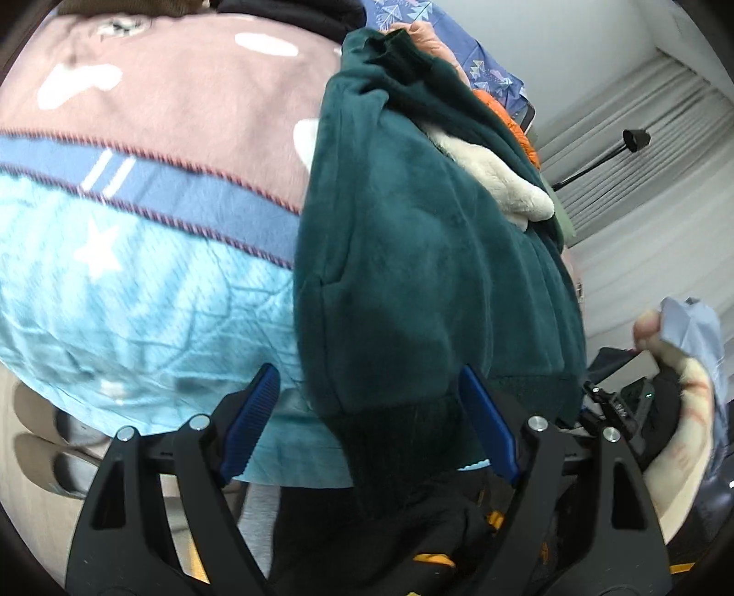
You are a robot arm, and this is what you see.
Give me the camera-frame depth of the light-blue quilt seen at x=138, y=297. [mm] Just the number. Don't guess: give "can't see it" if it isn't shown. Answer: 74
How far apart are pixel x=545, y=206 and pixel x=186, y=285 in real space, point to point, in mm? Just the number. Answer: 380
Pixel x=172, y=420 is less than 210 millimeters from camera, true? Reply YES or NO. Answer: YES
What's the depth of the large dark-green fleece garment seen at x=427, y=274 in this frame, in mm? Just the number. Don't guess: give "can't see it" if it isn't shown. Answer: 139
